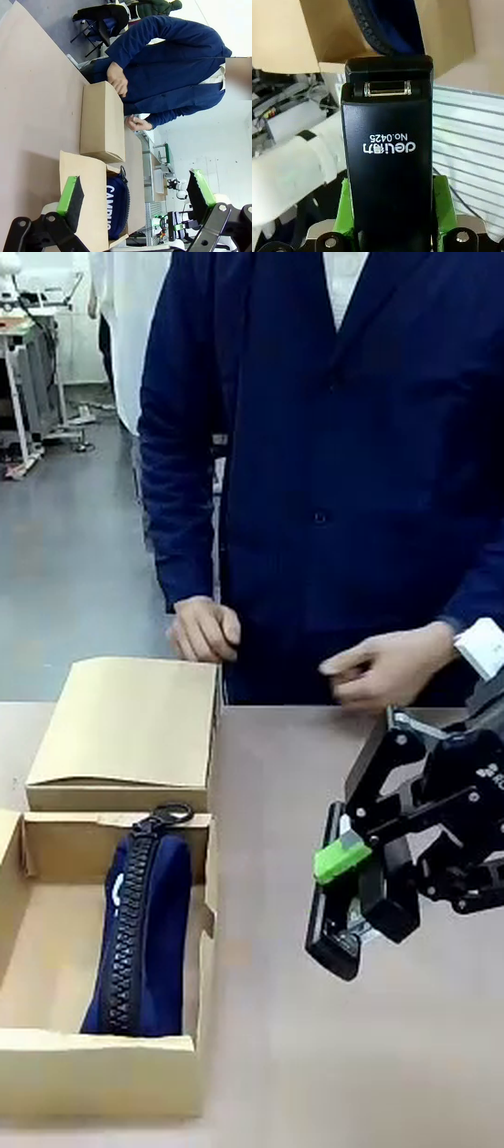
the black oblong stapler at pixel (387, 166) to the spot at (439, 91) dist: 0.527 m
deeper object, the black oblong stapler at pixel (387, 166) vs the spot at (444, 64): the spot at (444, 64)
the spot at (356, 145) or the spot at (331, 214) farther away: the spot at (331, 214)
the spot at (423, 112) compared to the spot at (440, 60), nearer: the spot at (423, 112)
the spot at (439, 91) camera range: 0.611 m
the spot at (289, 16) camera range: 0.418 m
